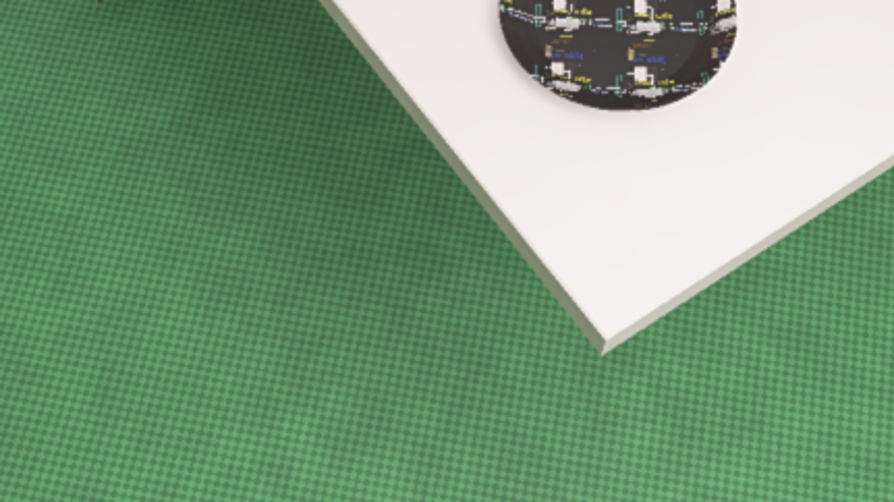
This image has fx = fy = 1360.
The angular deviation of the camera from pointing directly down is 27 deg.
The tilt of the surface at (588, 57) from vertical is 90 deg.
